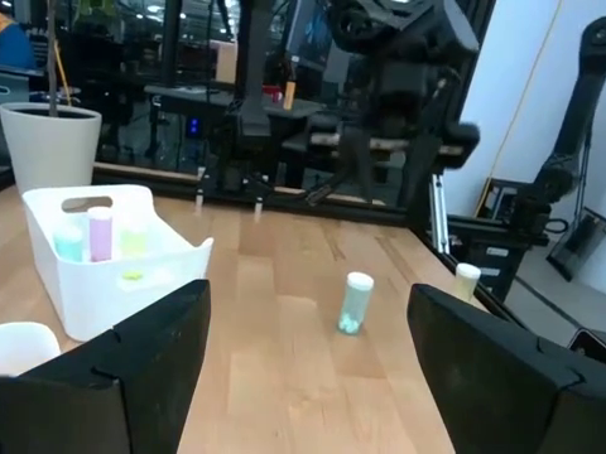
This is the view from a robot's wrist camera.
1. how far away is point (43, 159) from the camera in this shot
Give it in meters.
Estimated at 0.552 meters.
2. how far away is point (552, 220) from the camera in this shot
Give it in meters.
Estimated at 0.925 meters.
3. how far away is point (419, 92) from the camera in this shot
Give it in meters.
Estimated at 0.419 meters.
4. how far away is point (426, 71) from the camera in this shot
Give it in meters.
Estimated at 0.421 meters.
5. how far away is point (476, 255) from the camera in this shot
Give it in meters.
Estimated at 0.846 meters.
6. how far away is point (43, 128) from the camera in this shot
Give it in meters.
Estimated at 0.532 meters.
